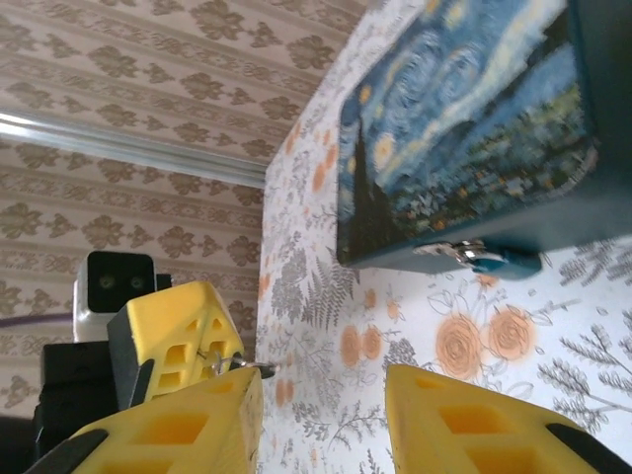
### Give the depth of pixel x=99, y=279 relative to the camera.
Approx. 23.2 cm.

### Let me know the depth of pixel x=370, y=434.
Approx. 32.4 cm.

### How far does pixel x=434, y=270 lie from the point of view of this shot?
Approx. 26.3 cm.

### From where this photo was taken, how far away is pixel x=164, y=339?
Approx. 16.5 cm.

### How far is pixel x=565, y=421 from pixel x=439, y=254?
Approx. 15.7 cm.

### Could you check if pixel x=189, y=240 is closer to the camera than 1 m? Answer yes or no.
Yes.

